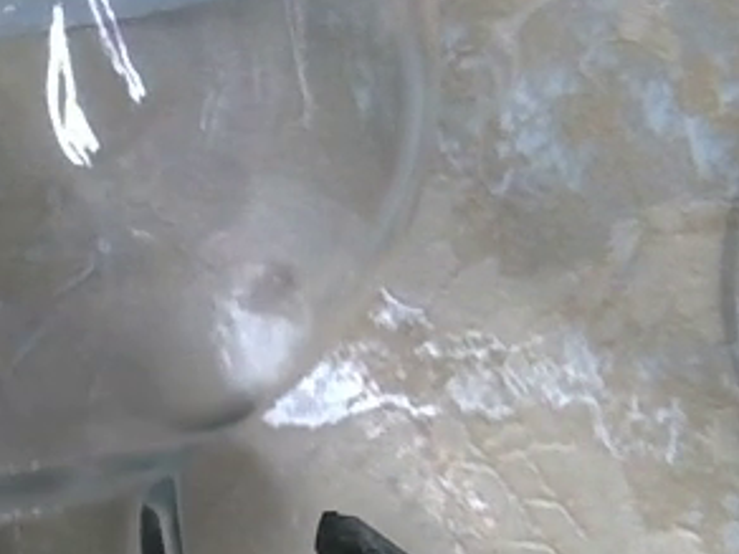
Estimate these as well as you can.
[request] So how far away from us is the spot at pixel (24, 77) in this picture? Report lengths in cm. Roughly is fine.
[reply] The camera is 14 centimeters from the spot at pixel (24, 77).
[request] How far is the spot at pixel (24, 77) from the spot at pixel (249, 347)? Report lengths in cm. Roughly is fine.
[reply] Approximately 5 centimeters.
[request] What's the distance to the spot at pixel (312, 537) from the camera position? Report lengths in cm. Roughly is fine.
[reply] 17 centimeters, roughly.
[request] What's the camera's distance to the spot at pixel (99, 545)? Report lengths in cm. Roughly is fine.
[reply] Roughly 15 centimeters from the viewpoint.
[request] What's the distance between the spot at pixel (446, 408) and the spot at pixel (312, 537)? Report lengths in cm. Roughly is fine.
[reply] The distance is about 3 centimeters.
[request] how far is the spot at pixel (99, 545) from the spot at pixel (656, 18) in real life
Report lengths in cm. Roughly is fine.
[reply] The distance is about 11 centimeters.
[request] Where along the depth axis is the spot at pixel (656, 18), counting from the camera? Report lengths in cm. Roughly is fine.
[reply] Depth: 18 centimeters.
